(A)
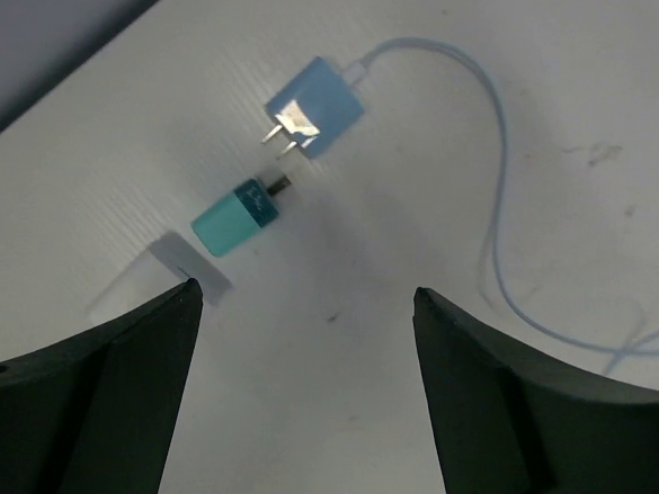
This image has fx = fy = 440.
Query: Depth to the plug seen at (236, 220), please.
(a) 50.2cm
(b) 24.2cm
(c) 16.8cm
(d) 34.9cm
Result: b
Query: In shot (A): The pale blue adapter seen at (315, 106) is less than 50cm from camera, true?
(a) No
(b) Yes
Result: b
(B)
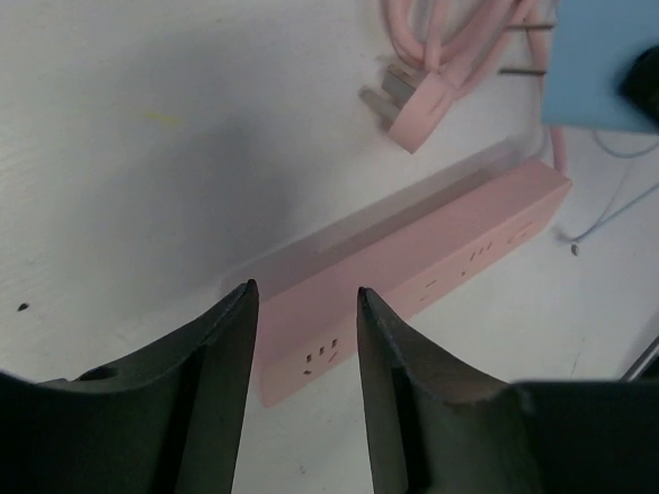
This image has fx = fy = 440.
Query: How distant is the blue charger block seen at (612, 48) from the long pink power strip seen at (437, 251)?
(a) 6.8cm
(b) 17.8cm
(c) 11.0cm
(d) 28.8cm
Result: c
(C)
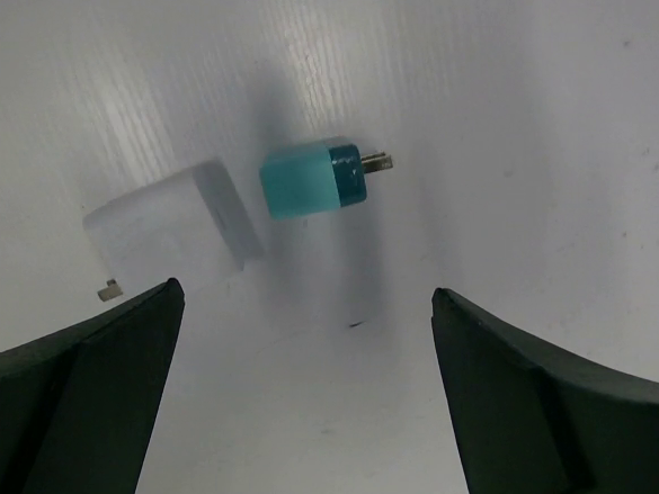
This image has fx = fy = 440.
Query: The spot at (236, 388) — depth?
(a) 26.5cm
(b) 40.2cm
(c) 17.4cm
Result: a
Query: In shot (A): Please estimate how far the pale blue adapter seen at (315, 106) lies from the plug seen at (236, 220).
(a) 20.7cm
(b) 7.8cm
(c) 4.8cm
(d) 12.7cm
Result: b
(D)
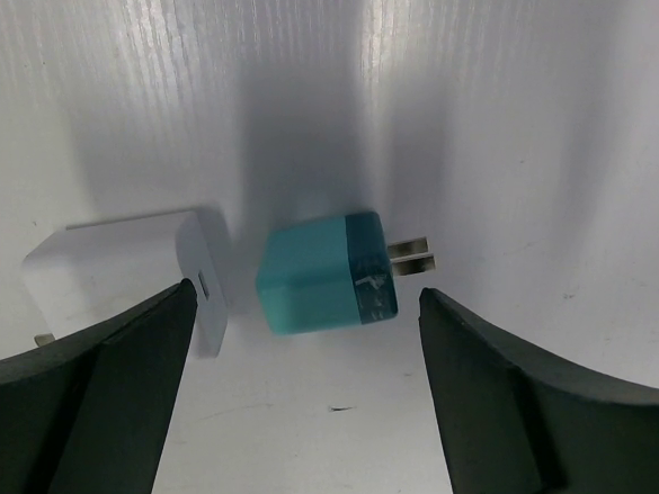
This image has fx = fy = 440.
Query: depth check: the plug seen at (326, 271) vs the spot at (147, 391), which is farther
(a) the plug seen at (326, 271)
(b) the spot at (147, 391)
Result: a
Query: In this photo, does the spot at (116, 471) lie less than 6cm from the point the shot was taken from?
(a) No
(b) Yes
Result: a
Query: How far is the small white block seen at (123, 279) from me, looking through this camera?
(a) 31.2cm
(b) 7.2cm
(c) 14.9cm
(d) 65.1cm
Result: c
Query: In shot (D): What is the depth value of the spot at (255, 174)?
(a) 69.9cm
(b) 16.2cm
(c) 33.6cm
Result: b
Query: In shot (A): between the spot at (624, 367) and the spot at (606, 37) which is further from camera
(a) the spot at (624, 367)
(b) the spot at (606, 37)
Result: a
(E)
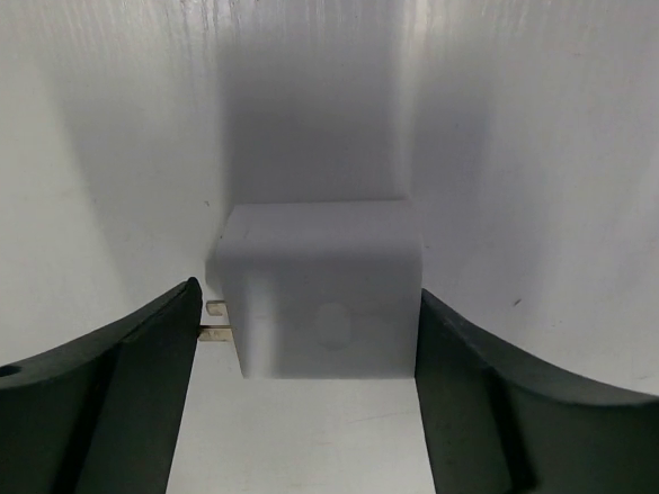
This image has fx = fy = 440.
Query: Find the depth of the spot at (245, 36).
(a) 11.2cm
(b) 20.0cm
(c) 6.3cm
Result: a
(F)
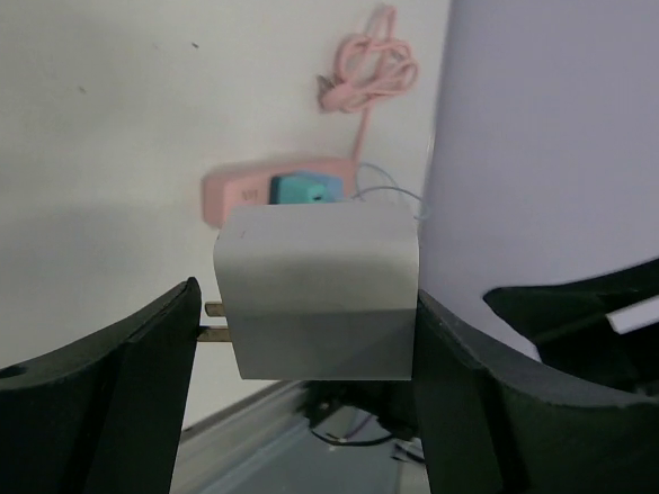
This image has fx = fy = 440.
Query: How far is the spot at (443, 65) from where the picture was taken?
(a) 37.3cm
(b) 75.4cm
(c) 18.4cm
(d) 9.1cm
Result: b
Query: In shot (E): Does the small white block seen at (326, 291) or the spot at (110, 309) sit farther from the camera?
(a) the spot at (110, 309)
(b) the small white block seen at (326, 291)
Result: a
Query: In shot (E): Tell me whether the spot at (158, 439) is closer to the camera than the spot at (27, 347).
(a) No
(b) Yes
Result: b
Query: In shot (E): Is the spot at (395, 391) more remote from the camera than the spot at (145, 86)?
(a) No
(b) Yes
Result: b
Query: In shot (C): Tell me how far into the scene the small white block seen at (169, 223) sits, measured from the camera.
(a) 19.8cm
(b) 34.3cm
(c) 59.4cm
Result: a
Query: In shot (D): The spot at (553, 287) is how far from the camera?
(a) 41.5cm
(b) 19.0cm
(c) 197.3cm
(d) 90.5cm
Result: b
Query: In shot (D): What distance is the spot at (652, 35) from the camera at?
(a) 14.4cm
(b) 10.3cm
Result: a
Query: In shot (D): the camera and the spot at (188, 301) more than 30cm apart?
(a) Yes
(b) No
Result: b
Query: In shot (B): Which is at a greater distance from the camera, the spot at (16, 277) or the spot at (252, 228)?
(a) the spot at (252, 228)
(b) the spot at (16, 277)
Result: a
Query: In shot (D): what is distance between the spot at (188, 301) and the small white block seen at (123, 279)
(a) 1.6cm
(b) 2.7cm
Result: b
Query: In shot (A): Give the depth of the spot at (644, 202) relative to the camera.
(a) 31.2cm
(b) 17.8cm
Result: a
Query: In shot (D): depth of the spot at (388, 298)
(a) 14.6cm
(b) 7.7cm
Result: a
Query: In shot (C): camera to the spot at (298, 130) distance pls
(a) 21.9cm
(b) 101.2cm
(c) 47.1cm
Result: a
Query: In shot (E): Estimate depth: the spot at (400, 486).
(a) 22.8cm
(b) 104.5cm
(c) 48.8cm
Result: a
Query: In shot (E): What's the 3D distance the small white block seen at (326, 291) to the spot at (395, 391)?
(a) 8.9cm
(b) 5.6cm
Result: a
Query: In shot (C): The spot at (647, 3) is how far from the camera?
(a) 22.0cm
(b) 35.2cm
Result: a
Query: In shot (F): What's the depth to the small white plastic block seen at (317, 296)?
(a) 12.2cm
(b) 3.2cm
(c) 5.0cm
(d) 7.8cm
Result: a
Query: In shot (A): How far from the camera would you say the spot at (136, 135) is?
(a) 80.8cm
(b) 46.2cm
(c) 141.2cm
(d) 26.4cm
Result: d
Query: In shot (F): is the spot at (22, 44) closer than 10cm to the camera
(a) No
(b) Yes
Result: a
